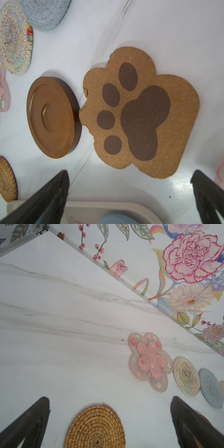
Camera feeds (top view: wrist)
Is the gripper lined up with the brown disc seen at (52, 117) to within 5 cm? no
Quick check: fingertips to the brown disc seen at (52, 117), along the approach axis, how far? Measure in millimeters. I'd say 89 mm.
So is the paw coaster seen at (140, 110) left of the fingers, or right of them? Going by the photo, right.
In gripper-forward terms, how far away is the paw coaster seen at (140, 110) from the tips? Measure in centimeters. It's 4.3 cm.
